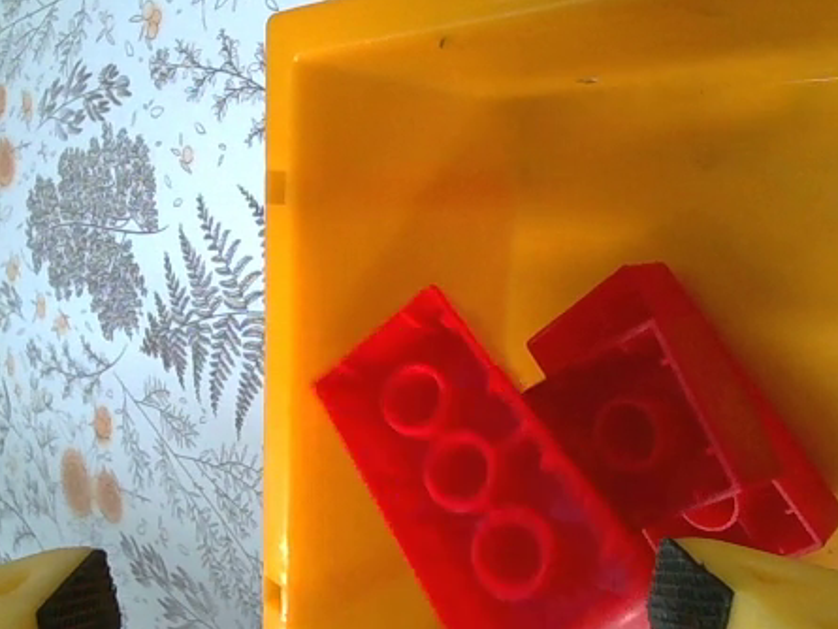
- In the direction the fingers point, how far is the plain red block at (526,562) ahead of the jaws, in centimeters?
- 2.3 cm
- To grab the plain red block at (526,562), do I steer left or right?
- Right
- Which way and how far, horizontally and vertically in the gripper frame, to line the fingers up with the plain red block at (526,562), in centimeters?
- 2.4 cm right; 2.0 cm down
